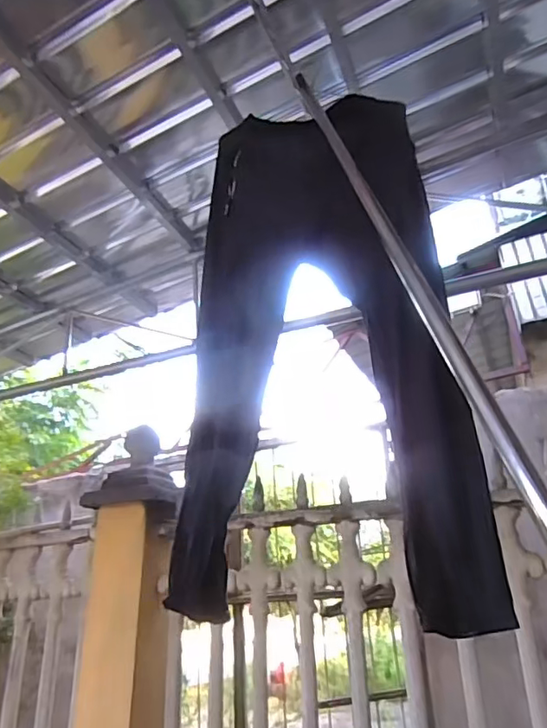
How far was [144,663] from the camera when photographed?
203.3cm

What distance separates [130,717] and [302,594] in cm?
76.6

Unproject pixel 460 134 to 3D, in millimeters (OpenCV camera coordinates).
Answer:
(765, -938, 2213)

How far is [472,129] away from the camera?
217.4 cm

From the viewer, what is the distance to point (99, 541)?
2200mm

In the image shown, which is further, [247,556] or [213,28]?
[247,556]

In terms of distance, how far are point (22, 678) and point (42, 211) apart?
194.4cm

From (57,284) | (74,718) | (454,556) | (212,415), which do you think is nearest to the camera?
(454,556)

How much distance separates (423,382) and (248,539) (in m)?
1.49

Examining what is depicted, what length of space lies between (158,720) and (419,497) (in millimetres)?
1783

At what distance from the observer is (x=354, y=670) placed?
1.80m

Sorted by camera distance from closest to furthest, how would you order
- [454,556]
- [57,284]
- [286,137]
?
[454,556]
[286,137]
[57,284]

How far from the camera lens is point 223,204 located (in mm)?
1087

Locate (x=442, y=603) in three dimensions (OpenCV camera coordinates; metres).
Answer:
(0.210, 0.299, 0.674)

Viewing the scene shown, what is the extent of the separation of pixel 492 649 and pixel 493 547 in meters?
1.51

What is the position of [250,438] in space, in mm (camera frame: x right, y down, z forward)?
(-37, 120, 871)

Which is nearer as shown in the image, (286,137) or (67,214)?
(286,137)

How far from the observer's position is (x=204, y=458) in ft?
2.86

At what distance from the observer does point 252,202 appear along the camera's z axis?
1073 millimetres

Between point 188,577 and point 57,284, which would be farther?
point 57,284

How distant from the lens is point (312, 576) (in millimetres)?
1946

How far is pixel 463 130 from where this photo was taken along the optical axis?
219.4 centimetres

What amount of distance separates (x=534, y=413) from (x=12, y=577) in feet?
8.17
